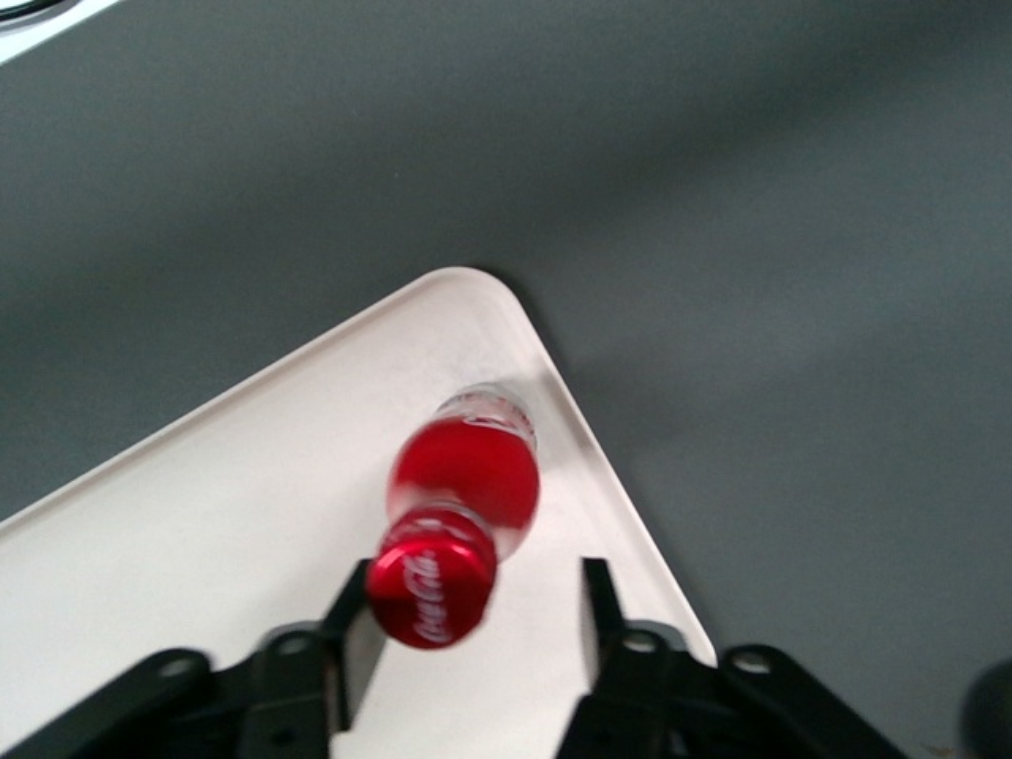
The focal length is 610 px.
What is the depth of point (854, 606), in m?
0.318
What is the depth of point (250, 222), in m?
0.298
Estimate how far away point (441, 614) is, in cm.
13.0
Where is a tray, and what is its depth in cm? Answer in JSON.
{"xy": [219, 533], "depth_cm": 30.9}
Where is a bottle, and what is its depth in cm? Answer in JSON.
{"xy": [462, 486], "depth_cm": 17.2}
